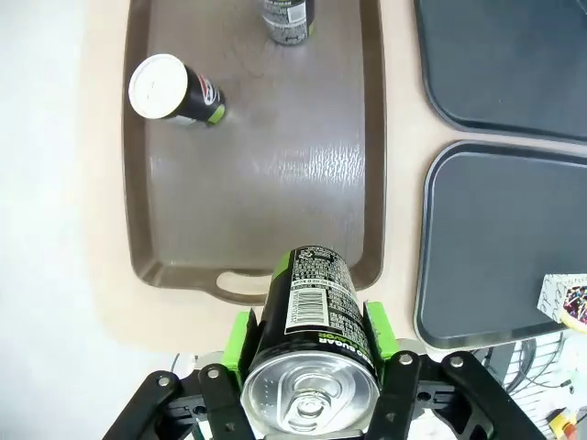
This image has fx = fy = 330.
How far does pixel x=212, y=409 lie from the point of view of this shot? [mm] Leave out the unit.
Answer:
81
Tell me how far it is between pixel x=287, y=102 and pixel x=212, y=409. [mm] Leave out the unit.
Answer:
318
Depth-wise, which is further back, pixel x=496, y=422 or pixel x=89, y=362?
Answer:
pixel x=89, y=362
